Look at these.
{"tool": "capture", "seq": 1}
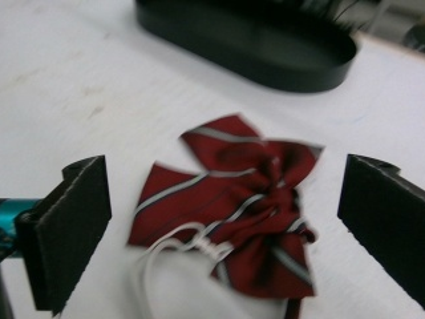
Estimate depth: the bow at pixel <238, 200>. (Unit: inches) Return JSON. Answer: {"value_in": 7.7}
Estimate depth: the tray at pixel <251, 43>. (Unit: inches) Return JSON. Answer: {"value_in": 14.6}
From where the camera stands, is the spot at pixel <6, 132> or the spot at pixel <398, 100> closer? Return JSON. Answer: {"value": "spot at pixel <6, 132>"}
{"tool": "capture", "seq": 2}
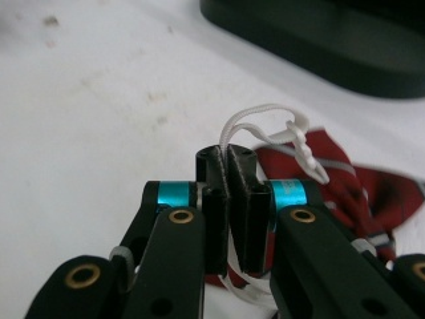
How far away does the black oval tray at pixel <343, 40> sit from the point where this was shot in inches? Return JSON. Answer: {"value_in": 12.3}
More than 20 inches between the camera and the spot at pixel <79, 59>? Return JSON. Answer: {"value": false}
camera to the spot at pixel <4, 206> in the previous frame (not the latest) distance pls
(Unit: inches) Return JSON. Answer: {"value_in": 2.8}
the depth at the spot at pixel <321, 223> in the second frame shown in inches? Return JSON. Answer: {"value_in": 2.7}
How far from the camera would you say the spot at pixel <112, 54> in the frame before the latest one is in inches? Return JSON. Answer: {"value_in": 12.7}
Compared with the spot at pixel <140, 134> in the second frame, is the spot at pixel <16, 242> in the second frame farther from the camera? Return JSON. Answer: {"value": false}
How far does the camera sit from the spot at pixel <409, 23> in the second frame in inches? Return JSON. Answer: {"value_in": 12.8}
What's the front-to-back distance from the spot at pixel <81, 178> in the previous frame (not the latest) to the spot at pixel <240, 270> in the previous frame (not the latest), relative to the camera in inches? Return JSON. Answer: {"value_in": 3.4}
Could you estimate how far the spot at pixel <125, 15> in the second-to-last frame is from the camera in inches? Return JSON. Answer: {"value_in": 15.6}
